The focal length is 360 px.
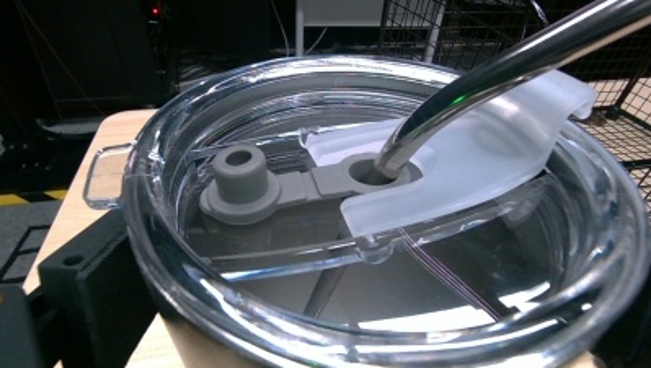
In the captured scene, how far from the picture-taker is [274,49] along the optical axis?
2.003 m

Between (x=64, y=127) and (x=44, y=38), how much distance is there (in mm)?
355

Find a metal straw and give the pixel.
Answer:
(496, 75)

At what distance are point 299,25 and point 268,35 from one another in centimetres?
22.8

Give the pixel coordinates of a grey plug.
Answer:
(237, 181)

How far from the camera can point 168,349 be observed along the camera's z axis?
194mm

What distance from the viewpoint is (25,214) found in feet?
3.561

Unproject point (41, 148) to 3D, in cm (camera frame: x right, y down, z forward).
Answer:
(-104.9, -13.0, 127.4)

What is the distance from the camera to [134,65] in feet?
4.669

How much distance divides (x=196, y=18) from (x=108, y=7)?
55.9 centimetres

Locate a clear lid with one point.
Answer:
(380, 230)

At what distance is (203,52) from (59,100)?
87.8 cm

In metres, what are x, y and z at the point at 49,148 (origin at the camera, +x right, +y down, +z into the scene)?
(-1.051, -0.134, 1.315)

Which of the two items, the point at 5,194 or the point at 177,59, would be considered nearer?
the point at 5,194

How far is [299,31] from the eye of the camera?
1826 mm

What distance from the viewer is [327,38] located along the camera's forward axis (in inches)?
82.64

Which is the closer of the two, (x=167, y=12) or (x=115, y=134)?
(x=115, y=134)

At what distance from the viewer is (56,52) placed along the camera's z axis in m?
1.289

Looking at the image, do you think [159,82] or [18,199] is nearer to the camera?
[18,199]

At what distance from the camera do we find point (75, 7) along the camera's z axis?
123.2 cm
